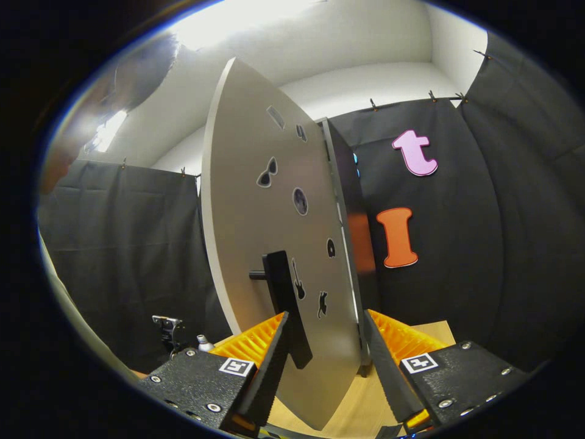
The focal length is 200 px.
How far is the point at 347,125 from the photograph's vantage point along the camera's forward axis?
31.29 inches

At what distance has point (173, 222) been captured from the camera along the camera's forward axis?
3.459ft

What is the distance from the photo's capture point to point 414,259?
2.087ft

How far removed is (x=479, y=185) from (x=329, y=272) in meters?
0.770

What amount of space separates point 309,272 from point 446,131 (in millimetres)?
898

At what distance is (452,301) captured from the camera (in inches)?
20.98

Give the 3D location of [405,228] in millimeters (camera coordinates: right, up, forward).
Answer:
(432, -37, 661)

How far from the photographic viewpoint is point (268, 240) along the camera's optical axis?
193 millimetres

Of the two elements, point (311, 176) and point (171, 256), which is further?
point (171, 256)

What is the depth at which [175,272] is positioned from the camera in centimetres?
92.8

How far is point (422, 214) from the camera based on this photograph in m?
0.631

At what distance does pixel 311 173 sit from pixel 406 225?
1.752ft

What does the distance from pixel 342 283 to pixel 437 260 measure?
51.7cm

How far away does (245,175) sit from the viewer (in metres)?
0.179

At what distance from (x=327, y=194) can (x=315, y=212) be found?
0.083 metres

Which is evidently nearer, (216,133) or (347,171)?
(216,133)

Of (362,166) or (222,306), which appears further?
(362,166)

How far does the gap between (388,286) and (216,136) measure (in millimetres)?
790

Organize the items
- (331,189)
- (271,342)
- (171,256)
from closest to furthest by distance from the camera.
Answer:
(271,342) < (331,189) < (171,256)

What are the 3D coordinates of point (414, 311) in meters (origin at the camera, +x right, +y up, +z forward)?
(0.486, -0.438, 0.609)

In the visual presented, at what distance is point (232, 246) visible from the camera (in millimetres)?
150

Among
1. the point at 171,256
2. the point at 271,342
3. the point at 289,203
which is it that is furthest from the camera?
the point at 171,256

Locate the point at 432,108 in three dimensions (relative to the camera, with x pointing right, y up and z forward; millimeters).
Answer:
(633, 624, 609)
